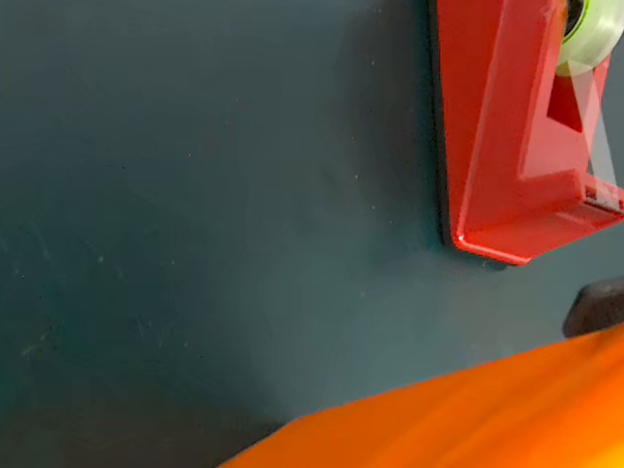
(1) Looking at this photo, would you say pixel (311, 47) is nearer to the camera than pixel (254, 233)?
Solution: no
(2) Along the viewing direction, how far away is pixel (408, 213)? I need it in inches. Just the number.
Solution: 12.1
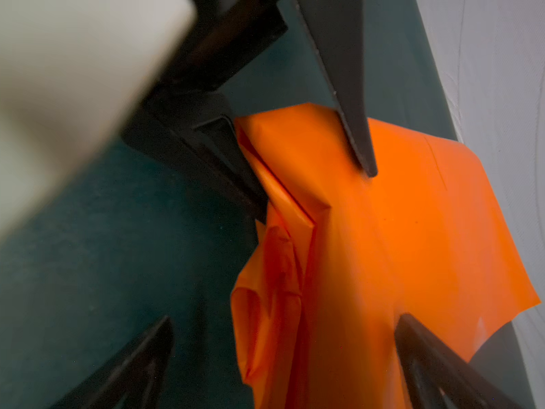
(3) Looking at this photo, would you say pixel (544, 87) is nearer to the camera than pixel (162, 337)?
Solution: no
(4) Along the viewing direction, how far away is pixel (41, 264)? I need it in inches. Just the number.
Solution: 4.3
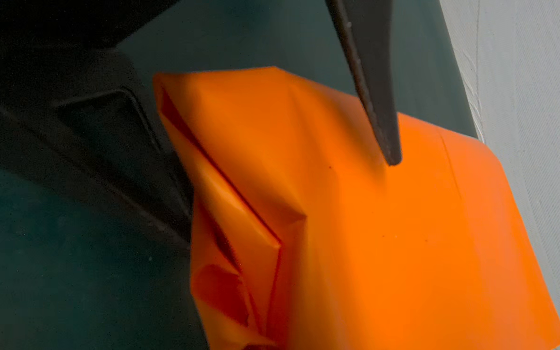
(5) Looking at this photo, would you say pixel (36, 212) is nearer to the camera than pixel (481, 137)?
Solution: yes
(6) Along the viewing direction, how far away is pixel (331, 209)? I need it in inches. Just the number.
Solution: 3.8
